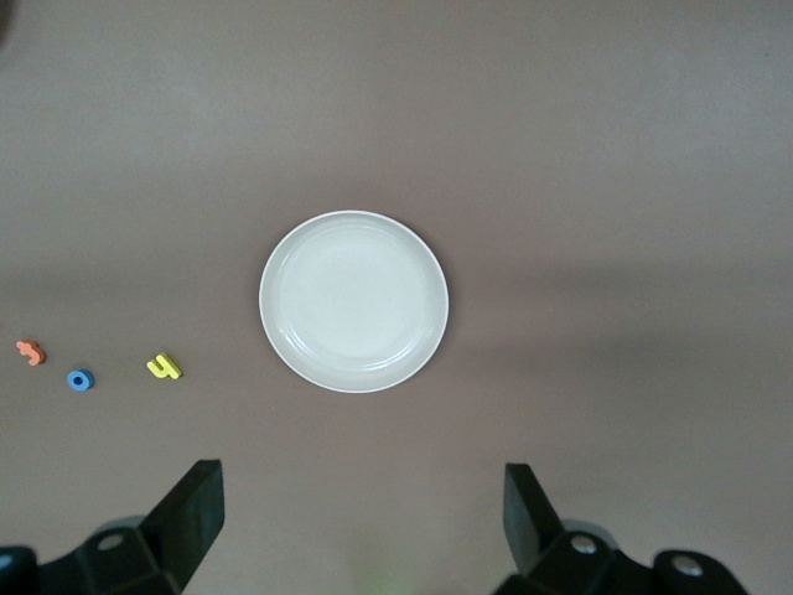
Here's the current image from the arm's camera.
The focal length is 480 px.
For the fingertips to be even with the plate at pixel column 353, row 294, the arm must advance thirty-six centimetres.
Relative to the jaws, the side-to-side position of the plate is four centimetres to the left.
